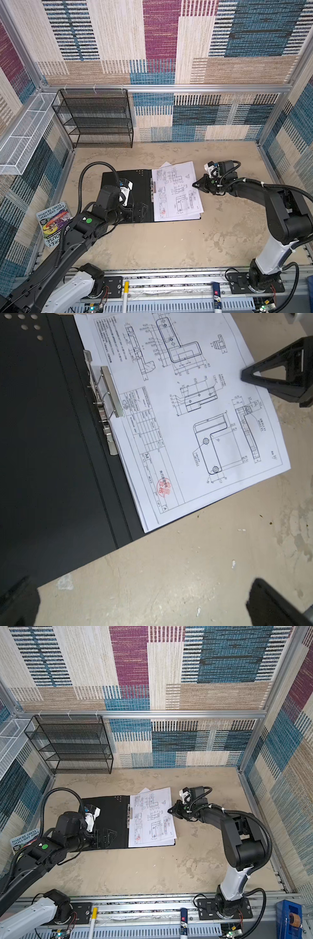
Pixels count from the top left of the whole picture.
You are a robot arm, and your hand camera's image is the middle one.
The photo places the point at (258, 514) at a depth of 13.8in.
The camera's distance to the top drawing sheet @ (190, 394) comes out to 13.1in.
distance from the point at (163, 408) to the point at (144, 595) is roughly 9.3in
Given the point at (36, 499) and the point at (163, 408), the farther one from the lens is the point at (163, 408).
